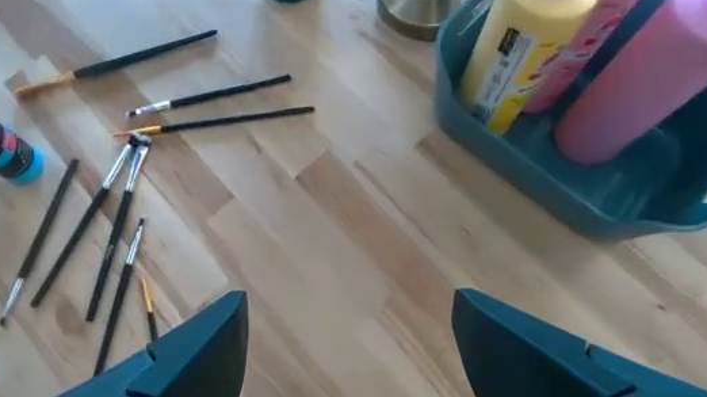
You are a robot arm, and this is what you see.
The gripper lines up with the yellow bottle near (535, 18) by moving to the right.
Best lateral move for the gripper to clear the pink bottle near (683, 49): left.
